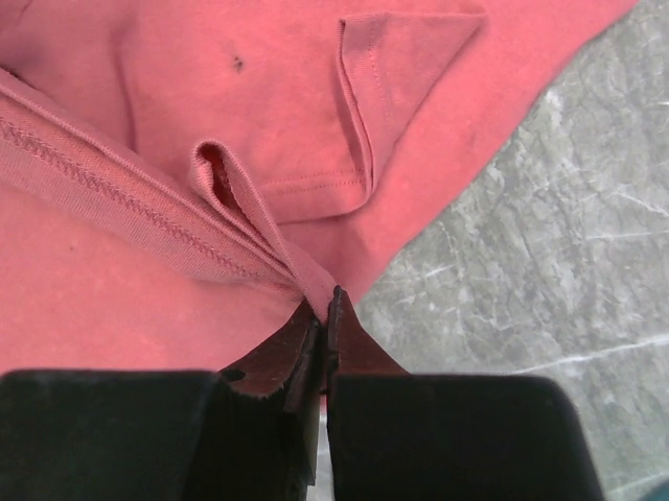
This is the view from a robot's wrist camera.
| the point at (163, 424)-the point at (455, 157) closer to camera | the point at (163, 424) |
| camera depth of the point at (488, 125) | 8 in |
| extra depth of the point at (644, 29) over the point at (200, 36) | 2 in |
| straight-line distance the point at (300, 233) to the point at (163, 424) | 6 in |
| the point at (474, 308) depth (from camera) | 9 in |
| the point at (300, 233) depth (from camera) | 8 in |
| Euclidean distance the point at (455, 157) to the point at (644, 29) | 5 in |
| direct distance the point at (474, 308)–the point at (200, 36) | 7 in |
